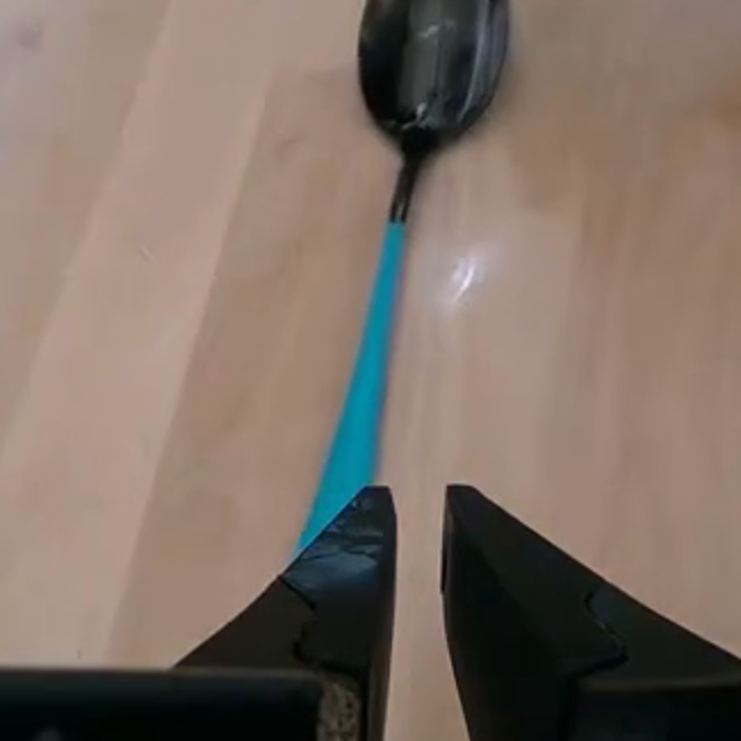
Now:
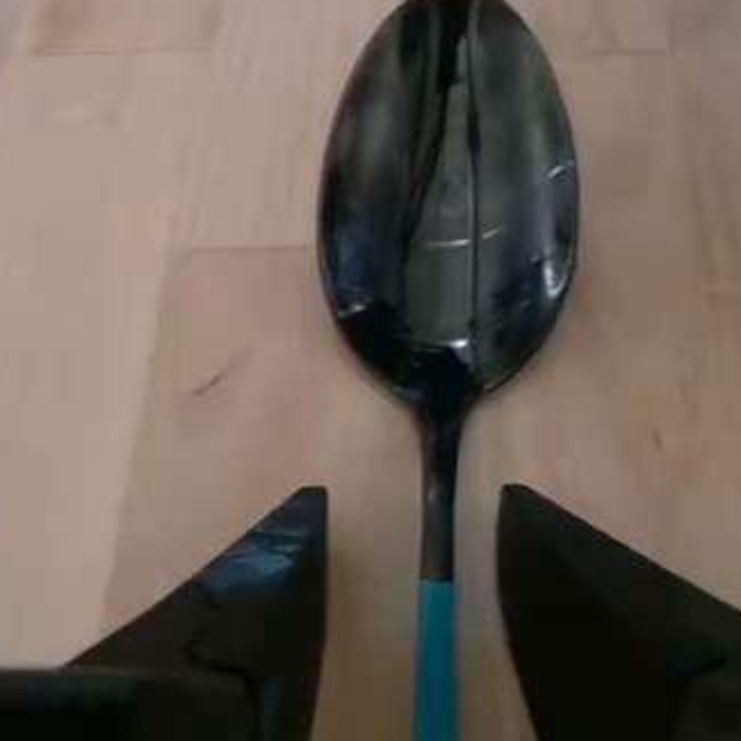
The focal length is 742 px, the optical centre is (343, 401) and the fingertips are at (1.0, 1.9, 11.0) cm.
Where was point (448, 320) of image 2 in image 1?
[419, 88]
